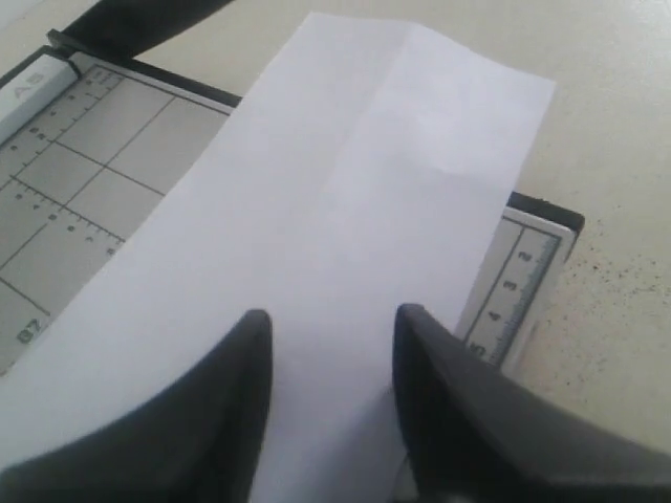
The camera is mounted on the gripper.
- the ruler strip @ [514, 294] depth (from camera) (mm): 137
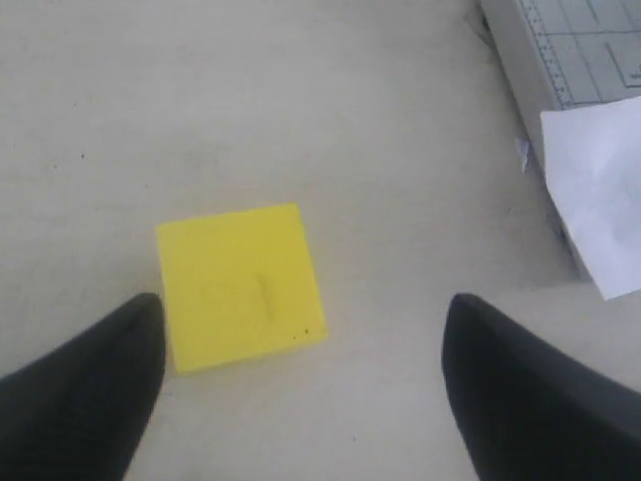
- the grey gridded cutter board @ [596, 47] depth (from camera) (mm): 316
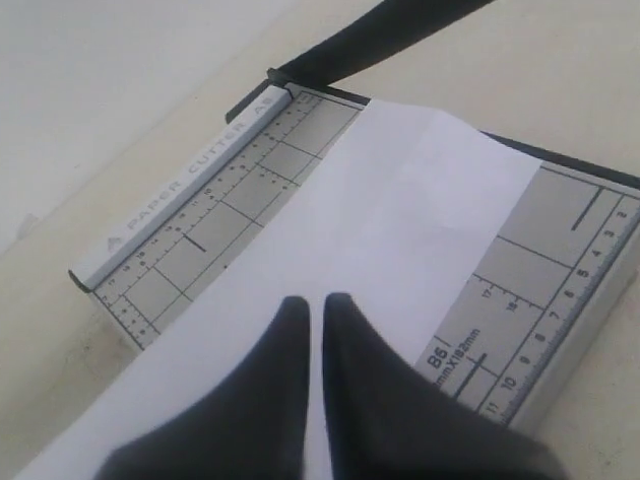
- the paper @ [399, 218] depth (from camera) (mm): 230
